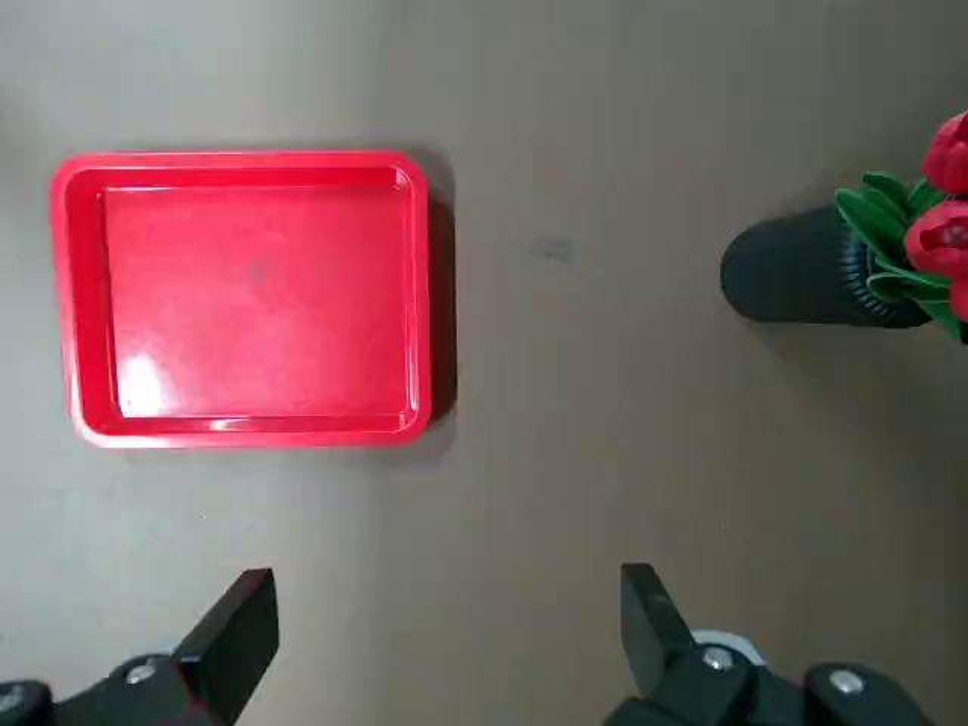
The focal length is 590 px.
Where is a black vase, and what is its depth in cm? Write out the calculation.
Pixel: (797, 268)
Opposite edges: (823, 323), (829, 206)
Span in pixels = √((829 - 823)² + (323 - 206)²) = 117 px
Physical span ≈ 8.4 cm
Depth = focal length × physical span / span in pixels = 590 × 8.4 / 117 = 42.4 cm
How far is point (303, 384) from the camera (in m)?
0.564
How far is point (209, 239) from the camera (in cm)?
54.7
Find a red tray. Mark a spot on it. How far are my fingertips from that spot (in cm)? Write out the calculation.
Where the fingertips would meet: at (454, 570), depth ≈ 15.6 cm
Red tray: at (244, 291), depth ≈ 55.3 cm
Forward = object depth - fingertip depth = 55.3 - 15.6 = 39.7 cm
Right of the fingertips ≈ -22.0 cm
Down from the fingertips ≈ -12.5 cm
Distance = √(forward² + right² + down²) = √(39.7² + (-22.0)² + (-12.5)²) = 47.1 cm
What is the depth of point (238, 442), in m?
0.539
